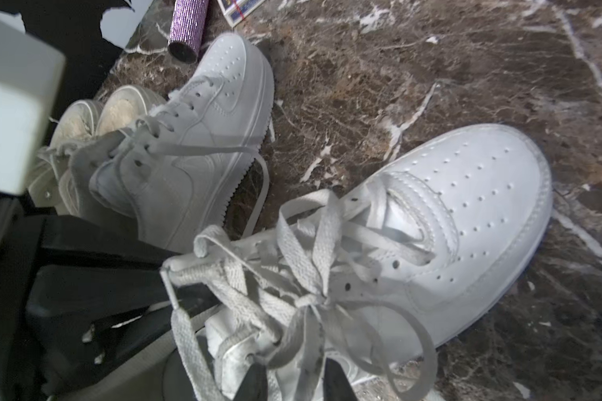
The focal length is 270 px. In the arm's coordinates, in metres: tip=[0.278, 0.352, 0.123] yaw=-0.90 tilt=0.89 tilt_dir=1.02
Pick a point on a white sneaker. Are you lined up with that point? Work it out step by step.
White sneaker: at (358, 286)
Spot straight below the gripper: (296, 373)
Error right in the picture: about 0.021 m
Error up in the picture: about 0.033 m
Picture right, in the arm's axes = (cos(yaw), sin(yaw)) = (cos(-0.90), sin(-0.90)) = (0.622, -0.783)
Picture up, in the arm's axes = (-sin(yaw), cos(yaw)) = (0.783, 0.622)
Move = error right * picture right + error up * picture up = 0.021 * (0.622, -0.783) + 0.033 * (0.783, 0.622) = (0.039, 0.004) m
Goal = tip + move = (0.278, 0.352) + (0.039, 0.004) = (0.317, 0.356) m
Length of the move = sqrt(0.039^2 + 0.004^2) = 0.039 m
Lined up (within 0.02 m)? 0.039 >= 0.02, so no
